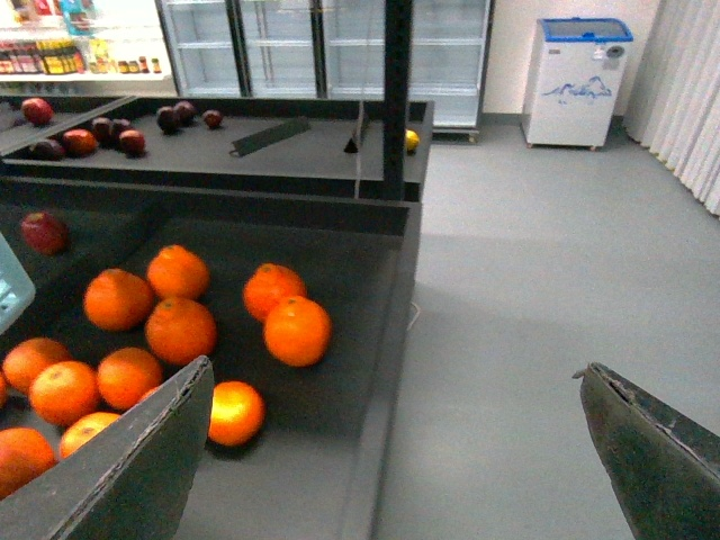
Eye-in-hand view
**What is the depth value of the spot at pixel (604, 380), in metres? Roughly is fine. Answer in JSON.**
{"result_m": 0.09}

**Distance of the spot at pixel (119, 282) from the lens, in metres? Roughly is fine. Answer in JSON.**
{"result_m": 0.70}

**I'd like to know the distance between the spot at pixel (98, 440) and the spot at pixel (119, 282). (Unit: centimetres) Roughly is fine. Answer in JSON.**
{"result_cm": 71}

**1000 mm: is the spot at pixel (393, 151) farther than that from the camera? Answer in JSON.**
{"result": false}

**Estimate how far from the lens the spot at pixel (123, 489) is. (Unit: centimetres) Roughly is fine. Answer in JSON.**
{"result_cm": 7}

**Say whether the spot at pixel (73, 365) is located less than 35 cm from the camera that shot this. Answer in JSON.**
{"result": false}

